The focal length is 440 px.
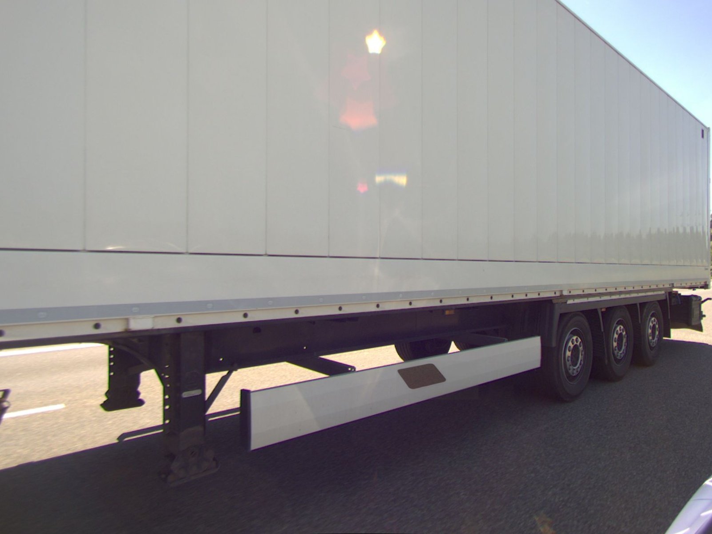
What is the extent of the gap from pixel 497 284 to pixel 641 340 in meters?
4.22

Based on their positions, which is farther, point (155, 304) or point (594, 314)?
point (594, 314)

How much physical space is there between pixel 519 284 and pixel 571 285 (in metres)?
1.14

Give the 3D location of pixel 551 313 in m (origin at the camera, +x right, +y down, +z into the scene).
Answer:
(2.03, 0.46, 4.55)

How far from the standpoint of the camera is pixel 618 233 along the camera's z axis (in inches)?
209

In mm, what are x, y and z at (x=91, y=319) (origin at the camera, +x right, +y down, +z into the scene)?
(-1032, 196, 1750)

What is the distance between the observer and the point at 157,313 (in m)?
1.89

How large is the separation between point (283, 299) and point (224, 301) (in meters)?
0.30

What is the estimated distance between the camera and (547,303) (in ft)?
14.9

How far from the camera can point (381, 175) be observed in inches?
112

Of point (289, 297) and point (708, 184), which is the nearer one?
point (289, 297)

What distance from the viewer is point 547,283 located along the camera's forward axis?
4139 mm

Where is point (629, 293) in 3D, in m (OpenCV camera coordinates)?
(3.51, 0.33, 5.61)

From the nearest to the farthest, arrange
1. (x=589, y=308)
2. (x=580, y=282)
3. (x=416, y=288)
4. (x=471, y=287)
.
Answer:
(x=416, y=288) < (x=471, y=287) < (x=580, y=282) < (x=589, y=308)

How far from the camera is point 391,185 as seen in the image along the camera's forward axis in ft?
9.62

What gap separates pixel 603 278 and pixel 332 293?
382 cm

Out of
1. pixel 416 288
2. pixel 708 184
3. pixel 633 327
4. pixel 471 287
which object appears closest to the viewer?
pixel 416 288

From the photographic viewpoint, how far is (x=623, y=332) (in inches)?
222

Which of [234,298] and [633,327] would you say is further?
[633,327]

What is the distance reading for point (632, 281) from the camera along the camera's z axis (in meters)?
5.64

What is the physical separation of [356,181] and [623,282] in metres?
4.27

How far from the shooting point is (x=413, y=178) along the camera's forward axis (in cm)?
304

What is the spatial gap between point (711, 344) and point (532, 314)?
18.2ft
